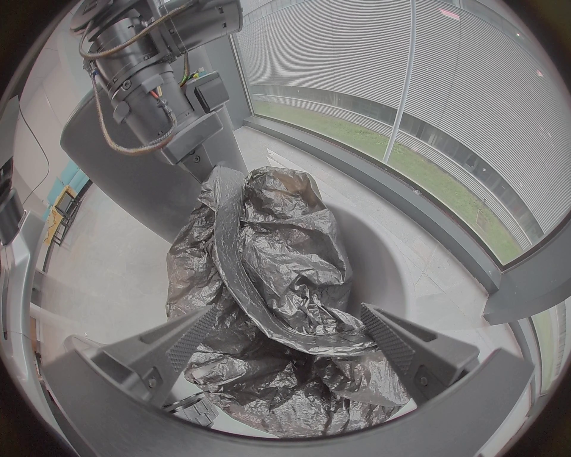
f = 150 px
Q1. What's the 3D distance point (162, 281) to point (162, 191) (cm)?
A1. 37.4 cm

Q2. What's the 3D distance point (356, 150) to point (334, 171) (cm)?
A2. 11.4 cm

Q3. What's the 3D distance point (394, 282) to point (221, 153) (cm)?
A3. 32.8 cm

Q4. What is the depth separation between point (162, 191) and point (334, 171), the farther of the two (cm)?
A4. 30.0 cm

Q5. So how far away from us is point (356, 150) in this picture (cm)?
A5. 48.3 cm

Q6. Would you say point (162, 281) sits under 96 cm away from the camera? Write 1 for yes and 0 for no.
A6. 1

